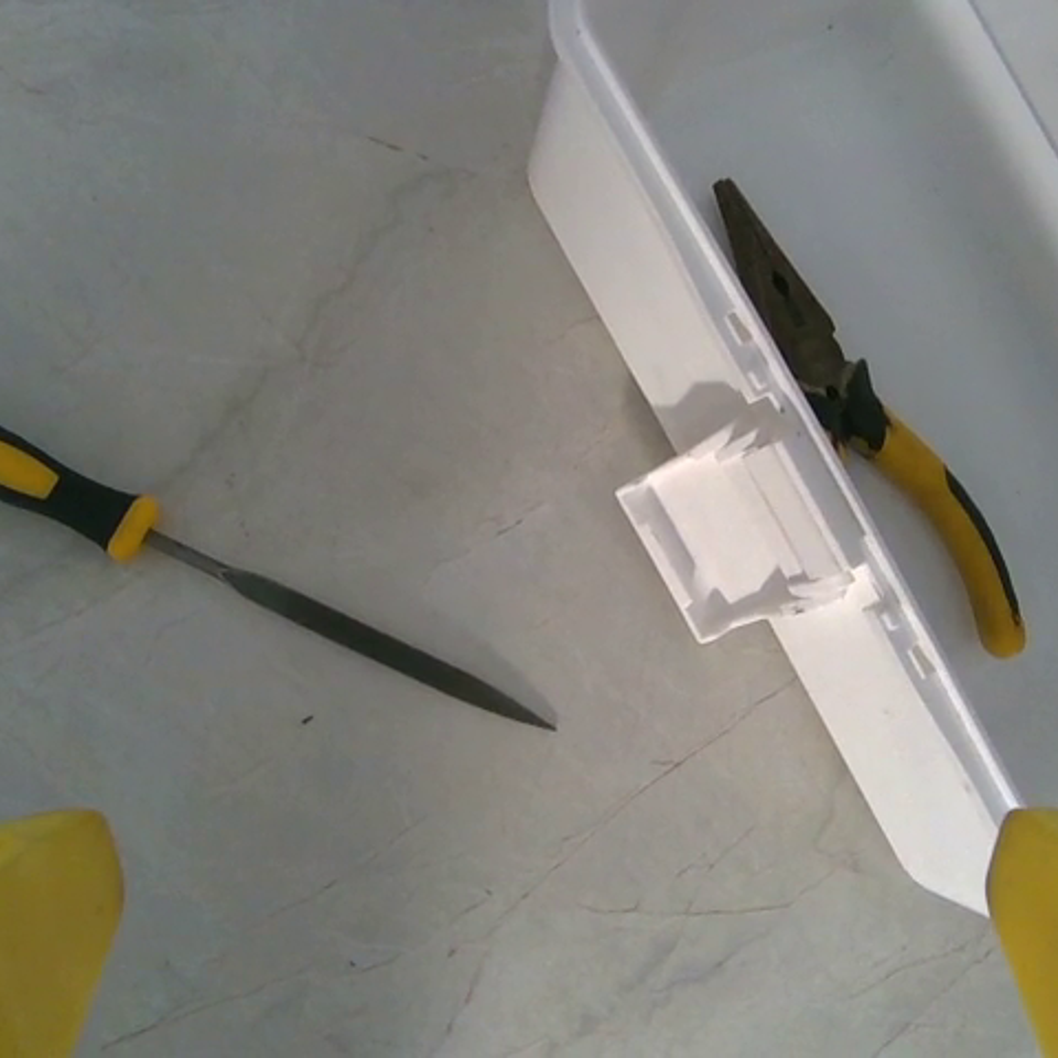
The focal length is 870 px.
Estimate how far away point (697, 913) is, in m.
0.234
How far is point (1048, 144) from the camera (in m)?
0.300
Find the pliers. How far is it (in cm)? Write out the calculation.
Location: (836, 384)
Edge pixels: (728, 238), (1026, 637)
Size in the image = sqrt((1026 - 728)^2 + (637 - 238)^2) = 498 px
Real size: about 14.7 cm
Distance from the camera = focal length * real size / size in the image = 870 * 14.7 / 498 = 25.7 cm
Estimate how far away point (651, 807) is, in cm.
23.5
